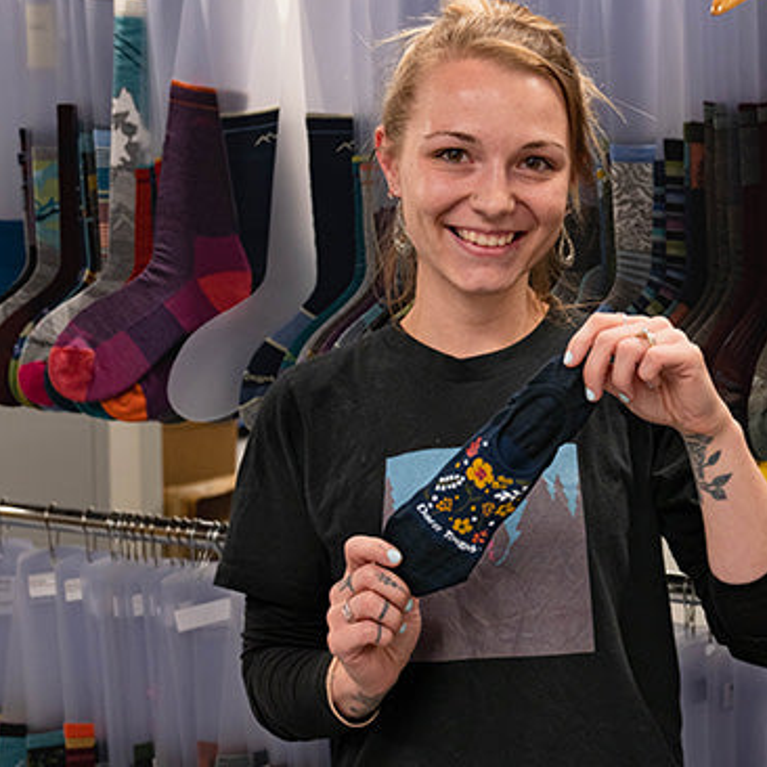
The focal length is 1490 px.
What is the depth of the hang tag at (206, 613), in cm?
231.2
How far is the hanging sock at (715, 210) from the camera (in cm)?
198.6
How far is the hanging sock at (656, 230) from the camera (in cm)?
201.8
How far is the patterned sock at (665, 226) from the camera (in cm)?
200.8
